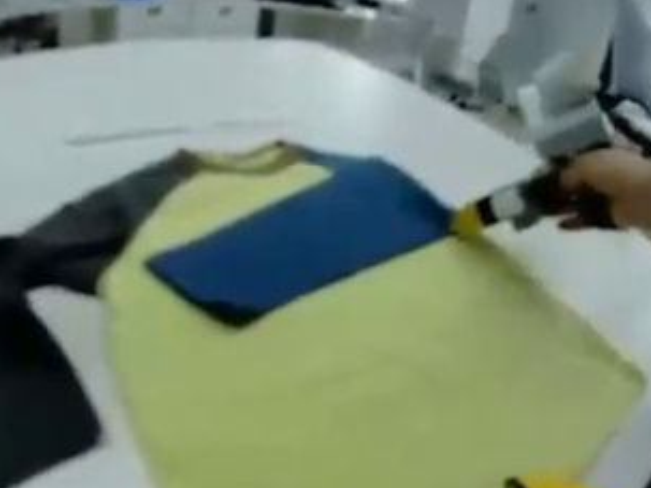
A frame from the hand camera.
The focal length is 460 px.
- point-to-point distance the surface at (136,306)–the surface at (218,130): 322mm
- camera-to-surface at (52,284) distance: 266mm
- dist the surface at (331,433) to the surface at (508,3): 4546mm
- camera range to the surface at (136,306): 267mm
- nearest pick (the surface at (211,76), the surface at (508,3)): the surface at (211,76)
- lens-to-surface at (65,102) distance: 555mm
